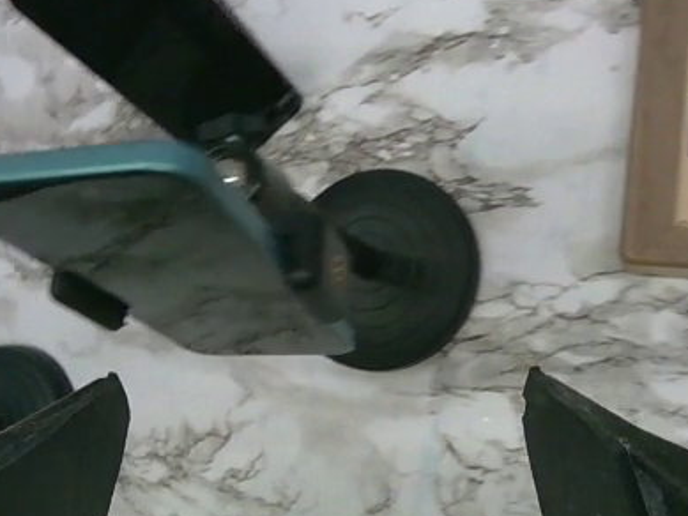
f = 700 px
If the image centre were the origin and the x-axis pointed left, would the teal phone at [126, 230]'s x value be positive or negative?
positive
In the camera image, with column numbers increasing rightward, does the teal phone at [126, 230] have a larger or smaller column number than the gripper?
smaller
